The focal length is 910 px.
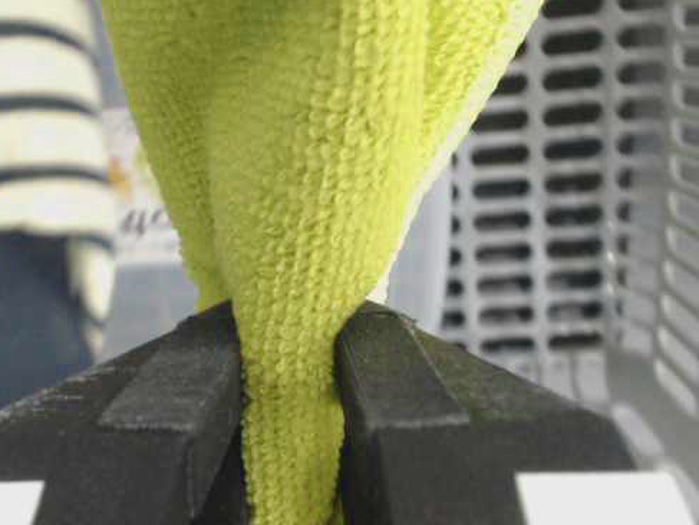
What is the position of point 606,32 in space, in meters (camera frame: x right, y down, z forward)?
(0.086, -0.077, 0.308)

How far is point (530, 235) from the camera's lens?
333mm

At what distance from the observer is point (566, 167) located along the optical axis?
0.324 meters

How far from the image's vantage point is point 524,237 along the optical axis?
0.333 metres

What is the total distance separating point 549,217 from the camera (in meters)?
0.335

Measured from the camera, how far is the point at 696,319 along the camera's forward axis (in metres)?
0.292

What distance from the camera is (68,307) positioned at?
0.875 ft

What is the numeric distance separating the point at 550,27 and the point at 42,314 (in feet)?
0.618

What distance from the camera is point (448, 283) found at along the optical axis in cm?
34.5

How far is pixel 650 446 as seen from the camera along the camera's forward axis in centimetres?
30.9

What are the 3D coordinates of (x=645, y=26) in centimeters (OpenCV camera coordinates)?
(9.7, -7.8, 30.4)

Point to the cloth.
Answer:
(303, 188)

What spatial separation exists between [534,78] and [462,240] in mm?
62

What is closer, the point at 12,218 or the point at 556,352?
the point at 12,218

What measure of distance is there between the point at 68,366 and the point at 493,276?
156 mm

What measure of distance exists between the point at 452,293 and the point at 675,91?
0.106 meters
